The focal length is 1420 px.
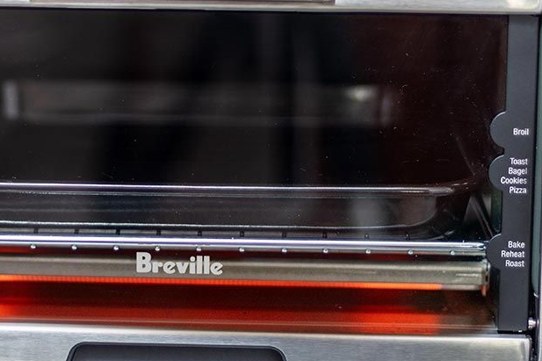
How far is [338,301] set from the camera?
32.1 inches

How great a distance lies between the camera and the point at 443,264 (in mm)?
800

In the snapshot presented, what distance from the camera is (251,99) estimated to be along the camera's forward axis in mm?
868

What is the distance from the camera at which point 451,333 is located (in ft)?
2.63

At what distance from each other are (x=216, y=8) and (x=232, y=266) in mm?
150

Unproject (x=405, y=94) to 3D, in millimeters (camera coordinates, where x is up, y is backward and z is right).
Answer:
(48, -796, 75)

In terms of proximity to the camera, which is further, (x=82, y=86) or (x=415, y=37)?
(x=82, y=86)

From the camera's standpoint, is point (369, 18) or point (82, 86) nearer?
point (369, 18)

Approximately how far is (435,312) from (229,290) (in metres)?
0.12

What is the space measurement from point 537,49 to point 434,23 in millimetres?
55

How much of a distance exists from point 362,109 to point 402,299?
4.4 inches

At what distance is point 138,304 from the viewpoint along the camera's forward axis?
805mm

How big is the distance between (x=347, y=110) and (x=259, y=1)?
120 mm

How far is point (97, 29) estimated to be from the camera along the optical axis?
0.96 m

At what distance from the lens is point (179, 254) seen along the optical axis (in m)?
0.79

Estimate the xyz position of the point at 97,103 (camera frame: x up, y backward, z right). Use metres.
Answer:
(0.05, -0.90, -0.11)

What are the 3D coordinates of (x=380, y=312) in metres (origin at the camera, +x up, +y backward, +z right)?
(-0.07, -0.81, 0.06)

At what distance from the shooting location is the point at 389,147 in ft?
2.66

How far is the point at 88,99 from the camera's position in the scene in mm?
905

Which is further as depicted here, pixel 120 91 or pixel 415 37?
pixel 120 91

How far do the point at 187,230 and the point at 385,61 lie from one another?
144 millimetres
